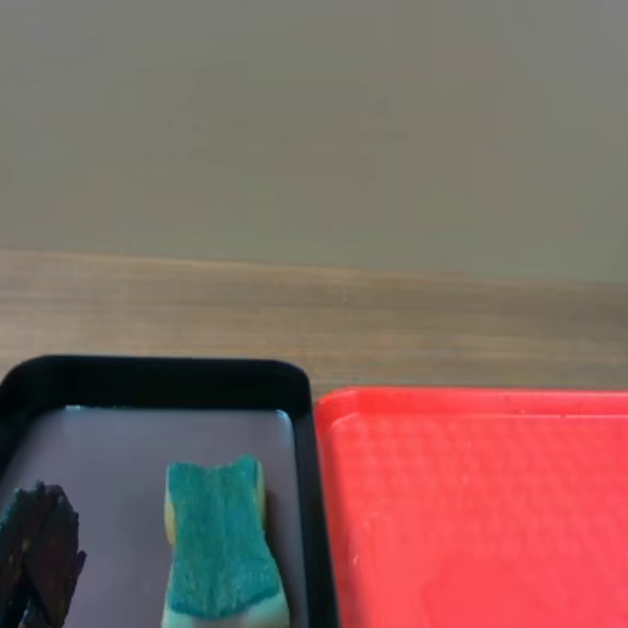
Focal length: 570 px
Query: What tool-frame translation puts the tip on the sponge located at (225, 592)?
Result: Left: 0.060 m; down: 0.148 m; forward: 0.100 m.
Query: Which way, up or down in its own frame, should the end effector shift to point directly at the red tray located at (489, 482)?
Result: Down.
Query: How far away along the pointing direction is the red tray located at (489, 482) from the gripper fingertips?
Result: 0.213 m.
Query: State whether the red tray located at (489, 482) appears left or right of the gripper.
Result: Right.
